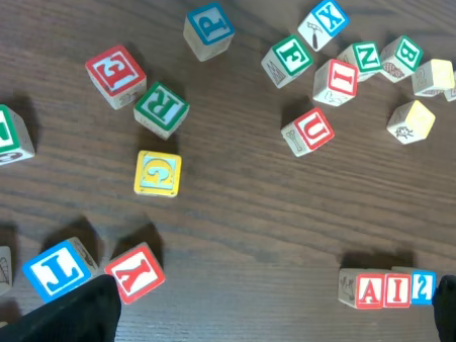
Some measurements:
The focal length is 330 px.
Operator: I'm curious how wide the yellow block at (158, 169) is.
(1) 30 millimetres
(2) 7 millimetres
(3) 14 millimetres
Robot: (1)
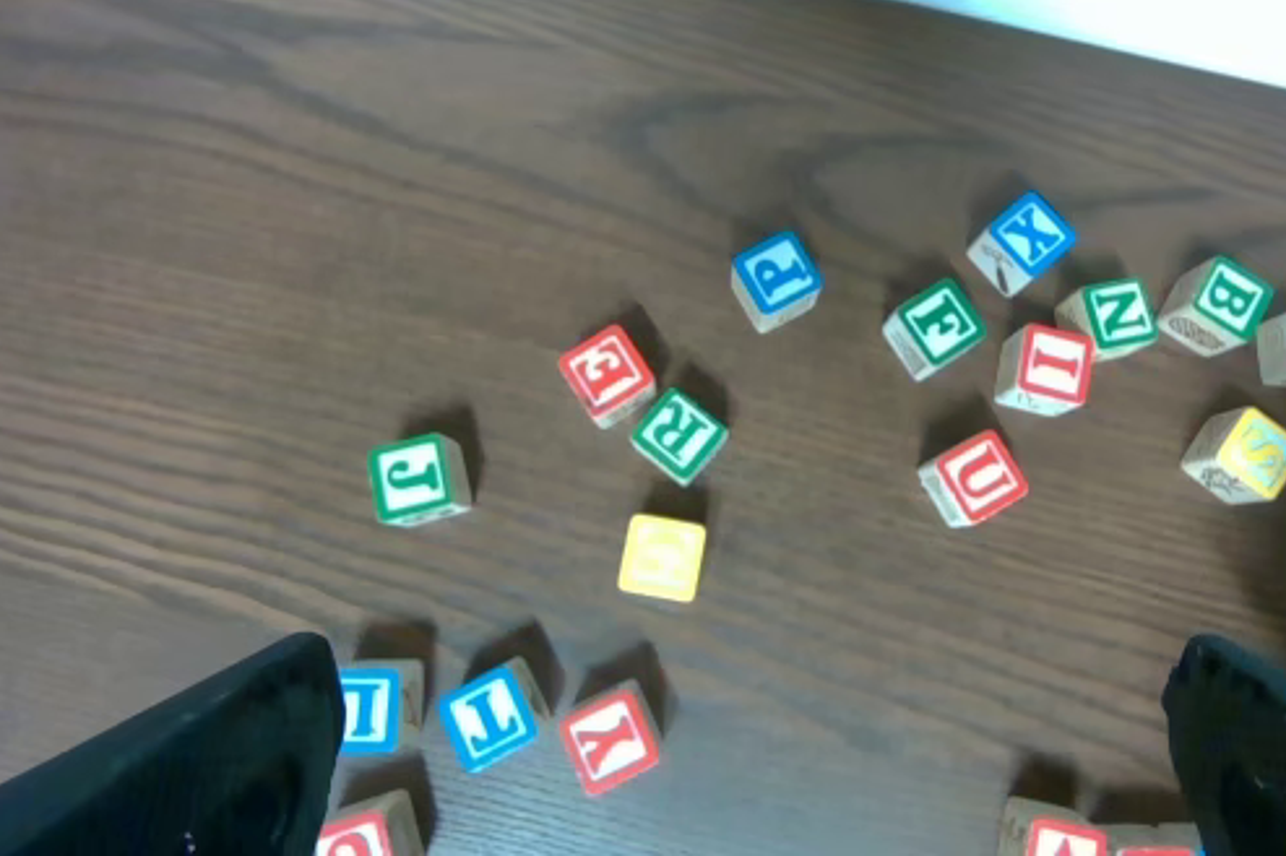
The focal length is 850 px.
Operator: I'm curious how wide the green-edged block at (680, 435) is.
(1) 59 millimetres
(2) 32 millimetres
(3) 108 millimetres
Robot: (2)
